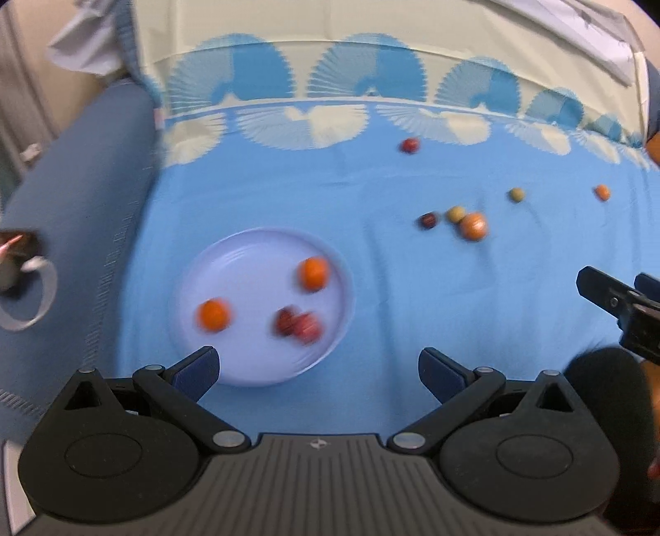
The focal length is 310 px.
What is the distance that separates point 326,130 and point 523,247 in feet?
1.354

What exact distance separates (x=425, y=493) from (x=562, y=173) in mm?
742

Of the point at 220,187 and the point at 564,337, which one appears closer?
the point at 564,337

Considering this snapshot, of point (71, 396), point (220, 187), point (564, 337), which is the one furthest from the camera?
point (220, 187)

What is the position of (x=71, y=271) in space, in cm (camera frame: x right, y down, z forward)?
(-27.0, -0.5, 25.0)

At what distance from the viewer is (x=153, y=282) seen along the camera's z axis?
1.172 ft

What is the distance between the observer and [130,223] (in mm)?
392

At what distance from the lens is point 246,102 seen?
551mm

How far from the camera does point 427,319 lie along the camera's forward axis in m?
0.330

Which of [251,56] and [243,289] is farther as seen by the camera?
[251,56]

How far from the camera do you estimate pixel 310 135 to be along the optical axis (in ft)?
1.782

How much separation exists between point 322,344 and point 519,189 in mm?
431

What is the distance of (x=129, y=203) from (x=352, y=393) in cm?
40.6

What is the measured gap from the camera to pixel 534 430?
0.174 feet

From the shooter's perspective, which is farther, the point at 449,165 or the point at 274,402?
the point at 449,165

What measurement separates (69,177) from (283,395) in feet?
1.267

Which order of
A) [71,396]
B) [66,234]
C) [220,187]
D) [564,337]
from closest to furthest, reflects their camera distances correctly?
[71,396], [66,234], [564,337], [220,187]

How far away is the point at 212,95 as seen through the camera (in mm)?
518

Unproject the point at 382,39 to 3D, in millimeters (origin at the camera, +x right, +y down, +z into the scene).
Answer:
(127, -494, 492)

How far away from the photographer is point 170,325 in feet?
1.065

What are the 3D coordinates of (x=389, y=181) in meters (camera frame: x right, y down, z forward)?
(0.109, -0.150, 0.468)

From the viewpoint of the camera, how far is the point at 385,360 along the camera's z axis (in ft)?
0.999

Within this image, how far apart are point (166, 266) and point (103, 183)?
0.152m
